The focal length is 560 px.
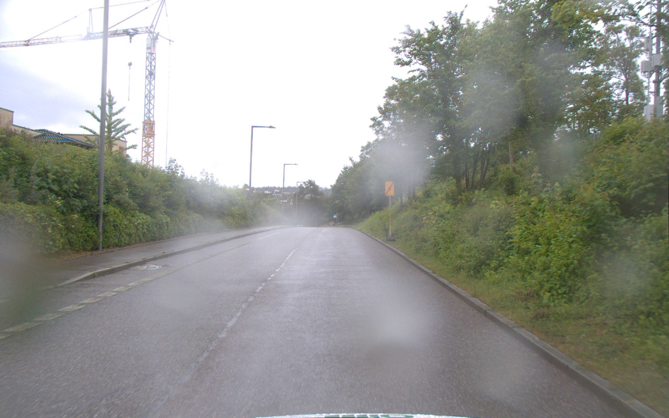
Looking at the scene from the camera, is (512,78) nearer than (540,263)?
No

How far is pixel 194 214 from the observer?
2938 cm

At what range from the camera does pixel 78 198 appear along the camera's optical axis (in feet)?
50.6

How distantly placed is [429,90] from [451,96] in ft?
7.34

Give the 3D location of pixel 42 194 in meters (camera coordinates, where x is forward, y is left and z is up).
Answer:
(14.45, 7.65, 0.27)

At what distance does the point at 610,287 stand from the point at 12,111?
173 ft

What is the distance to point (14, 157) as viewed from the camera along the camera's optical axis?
47.5 ft

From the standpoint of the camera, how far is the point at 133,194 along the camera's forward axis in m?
22.0

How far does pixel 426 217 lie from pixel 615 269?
1455 cm

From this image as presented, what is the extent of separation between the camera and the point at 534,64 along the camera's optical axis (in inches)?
567

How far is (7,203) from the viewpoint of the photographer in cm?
1249

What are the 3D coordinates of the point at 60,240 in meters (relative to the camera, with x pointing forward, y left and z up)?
(14.20, 7.06, -0.85)

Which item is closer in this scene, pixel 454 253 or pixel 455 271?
pixel 455 271

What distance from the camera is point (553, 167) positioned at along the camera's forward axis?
16245 mm

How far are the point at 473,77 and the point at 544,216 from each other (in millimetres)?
4912

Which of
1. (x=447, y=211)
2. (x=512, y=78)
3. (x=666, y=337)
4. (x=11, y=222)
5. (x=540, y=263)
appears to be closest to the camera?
(x=666, y=337)

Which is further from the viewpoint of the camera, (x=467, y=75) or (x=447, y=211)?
(x=447, y=211)

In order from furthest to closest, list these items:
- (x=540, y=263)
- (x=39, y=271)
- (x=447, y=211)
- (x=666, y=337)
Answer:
(x=447, y=211), (x=39, y=271), (x=540, y=263), (x=666, y=337)

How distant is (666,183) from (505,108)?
7964 millimetres

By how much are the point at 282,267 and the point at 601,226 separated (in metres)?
8.08

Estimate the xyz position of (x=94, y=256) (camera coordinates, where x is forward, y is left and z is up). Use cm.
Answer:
(1574, 686, -135)

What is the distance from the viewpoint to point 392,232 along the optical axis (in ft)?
89.8

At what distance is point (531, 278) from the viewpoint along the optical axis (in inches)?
355
